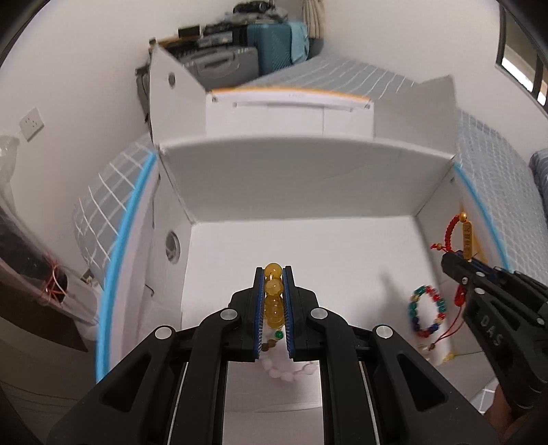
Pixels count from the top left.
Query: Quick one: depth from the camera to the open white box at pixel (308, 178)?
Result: around 20.6 centimeters
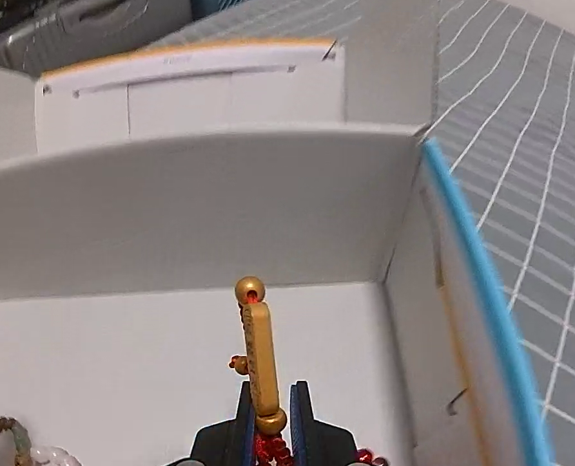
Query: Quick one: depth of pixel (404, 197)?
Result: around 20.6 centimeters
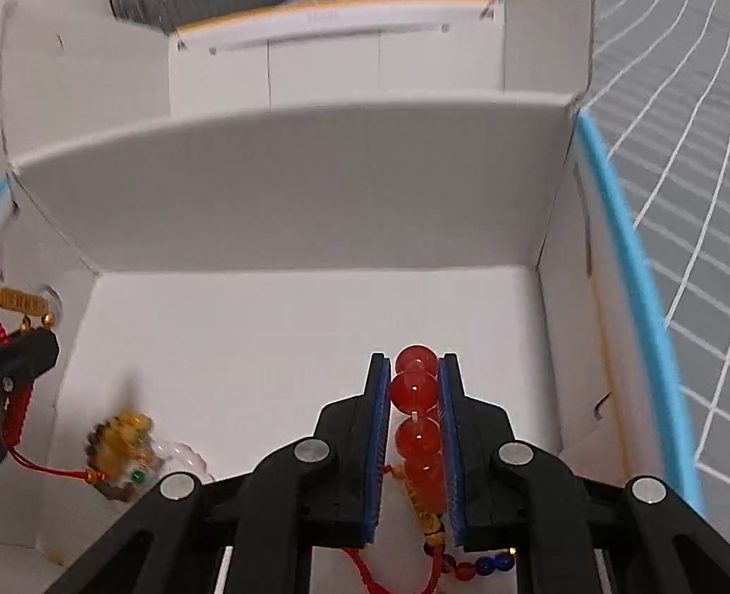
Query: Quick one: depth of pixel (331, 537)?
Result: around 6.7 centimeters
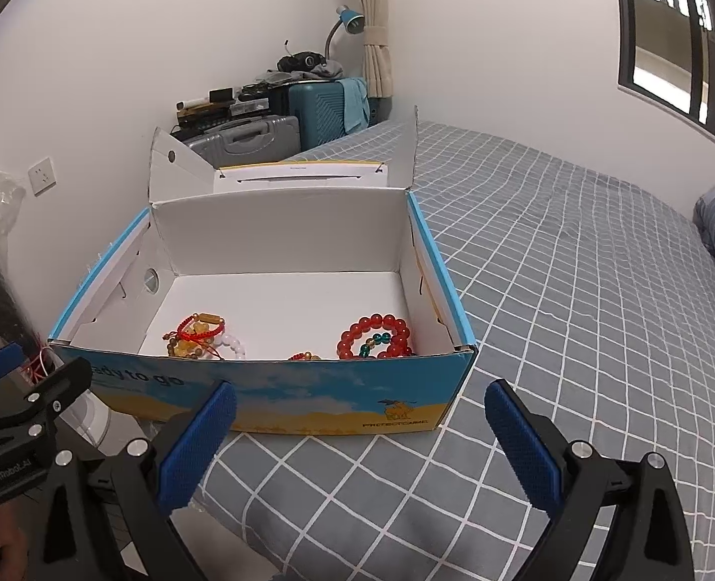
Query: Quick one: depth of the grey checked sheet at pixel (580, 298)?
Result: around 38.6 centimeters
